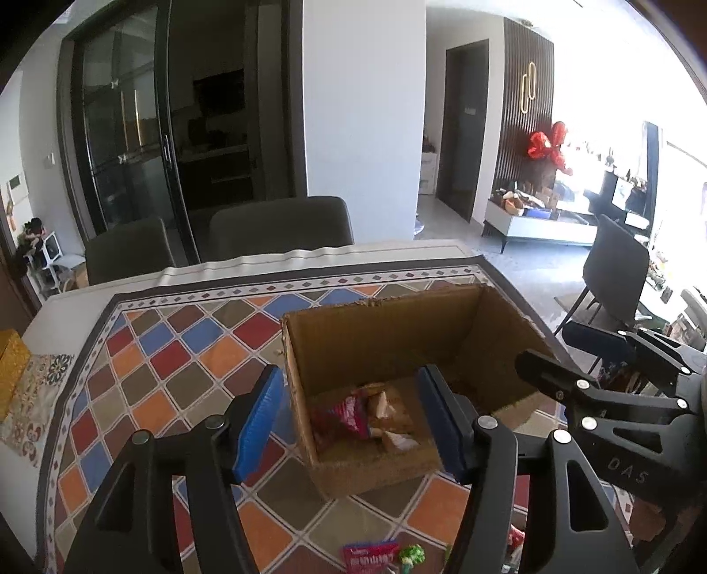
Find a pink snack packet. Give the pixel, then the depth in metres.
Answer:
(349, 415), 0.276 metres

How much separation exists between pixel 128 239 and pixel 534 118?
3.037 metres

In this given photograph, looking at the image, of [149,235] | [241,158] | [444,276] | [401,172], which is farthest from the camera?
[241,158]

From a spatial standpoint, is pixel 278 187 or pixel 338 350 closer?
pixel 338 350

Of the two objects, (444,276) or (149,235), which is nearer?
(444,276)

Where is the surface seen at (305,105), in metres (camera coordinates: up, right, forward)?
(0.896, -0.203, 1.001)

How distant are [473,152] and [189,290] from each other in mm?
3095

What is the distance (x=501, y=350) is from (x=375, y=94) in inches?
50.26

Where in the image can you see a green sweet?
[411, 554]

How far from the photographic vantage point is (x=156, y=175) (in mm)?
2199

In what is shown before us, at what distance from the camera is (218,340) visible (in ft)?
1.381

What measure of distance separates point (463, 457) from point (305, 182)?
1.369 metres

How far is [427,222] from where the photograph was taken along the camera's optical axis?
267.0cm

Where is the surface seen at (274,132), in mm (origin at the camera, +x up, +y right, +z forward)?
(891, -401, 1204)

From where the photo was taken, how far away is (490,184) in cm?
219.2

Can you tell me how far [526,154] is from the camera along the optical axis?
1.911m

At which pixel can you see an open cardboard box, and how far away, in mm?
[354,345], 289 mm

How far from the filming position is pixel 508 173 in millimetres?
2063

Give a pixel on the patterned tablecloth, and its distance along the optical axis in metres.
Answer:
[177,353], 0.392 metres

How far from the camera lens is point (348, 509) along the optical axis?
0.228 m

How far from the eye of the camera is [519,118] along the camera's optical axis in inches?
66.48
